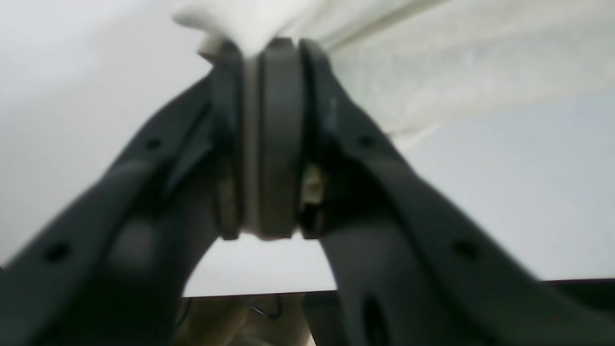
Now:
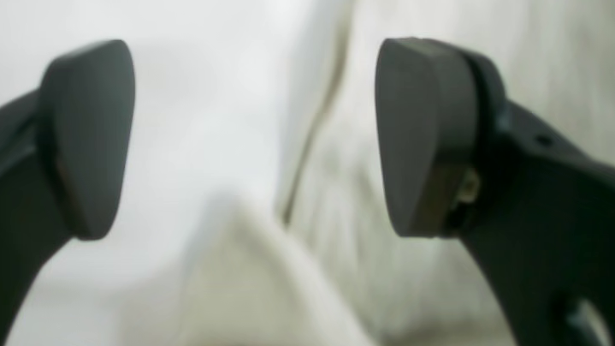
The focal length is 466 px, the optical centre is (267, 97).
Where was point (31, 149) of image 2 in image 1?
on the gripper
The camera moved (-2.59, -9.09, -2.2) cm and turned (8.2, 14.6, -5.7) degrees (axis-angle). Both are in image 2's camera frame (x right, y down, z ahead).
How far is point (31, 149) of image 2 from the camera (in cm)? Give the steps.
In image 1: it moves with the camera, so can't triangulate
Depth by eye ≈ 7.8 cm
